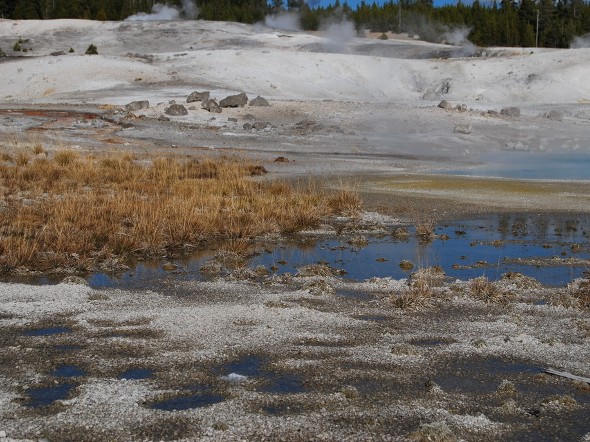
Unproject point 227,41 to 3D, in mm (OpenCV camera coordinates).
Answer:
(-6195, -16488, 64464)

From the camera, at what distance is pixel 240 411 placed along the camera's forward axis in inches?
149

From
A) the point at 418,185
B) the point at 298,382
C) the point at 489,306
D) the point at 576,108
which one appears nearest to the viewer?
the point at 298,382

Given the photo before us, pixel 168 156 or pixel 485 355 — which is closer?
pixel 485 355

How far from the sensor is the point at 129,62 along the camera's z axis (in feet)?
148

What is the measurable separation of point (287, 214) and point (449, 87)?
125 ft

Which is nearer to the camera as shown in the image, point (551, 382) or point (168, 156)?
point (551, 382)

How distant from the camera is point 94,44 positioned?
2513 inches

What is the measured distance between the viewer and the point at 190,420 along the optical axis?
3.69 metres

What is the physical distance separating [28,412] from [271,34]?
68.2 m

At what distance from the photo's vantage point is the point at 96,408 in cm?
380

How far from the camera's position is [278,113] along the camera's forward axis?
30746mm

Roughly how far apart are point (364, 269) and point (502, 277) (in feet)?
4.72

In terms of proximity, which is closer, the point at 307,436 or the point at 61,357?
the point at 307,436

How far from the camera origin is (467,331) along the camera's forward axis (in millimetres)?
5297

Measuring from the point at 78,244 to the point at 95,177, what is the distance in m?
5.88

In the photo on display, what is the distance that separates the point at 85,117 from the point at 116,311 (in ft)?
78.4

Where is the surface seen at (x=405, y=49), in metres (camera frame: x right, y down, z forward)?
(9.43, -14.61, 59.99)

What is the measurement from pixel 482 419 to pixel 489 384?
1.84ft

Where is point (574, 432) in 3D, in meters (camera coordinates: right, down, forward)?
(1.46, 1.11, 3.69)

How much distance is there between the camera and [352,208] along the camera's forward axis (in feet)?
34.9

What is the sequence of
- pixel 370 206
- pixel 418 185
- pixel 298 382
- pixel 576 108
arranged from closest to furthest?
pixel 298 382
pixel 370 206
pixel 418 185
pixel 576 108

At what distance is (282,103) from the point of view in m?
32.8
